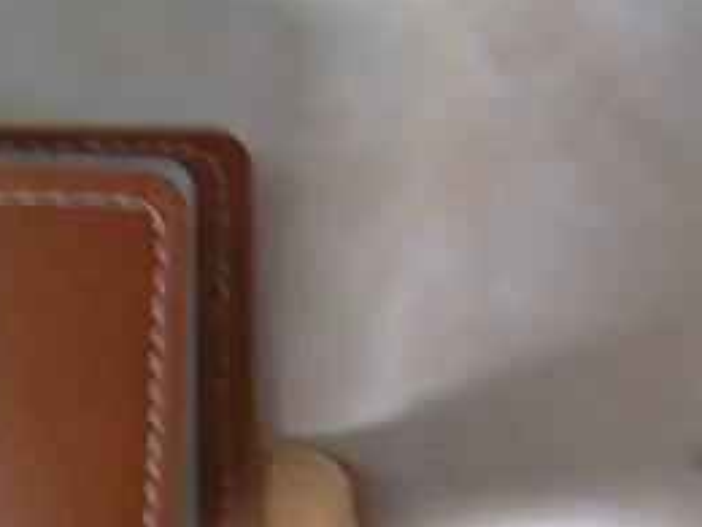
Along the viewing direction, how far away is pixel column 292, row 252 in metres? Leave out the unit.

0.138

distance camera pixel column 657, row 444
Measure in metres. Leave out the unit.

0.120

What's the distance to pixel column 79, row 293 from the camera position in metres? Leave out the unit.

0.113

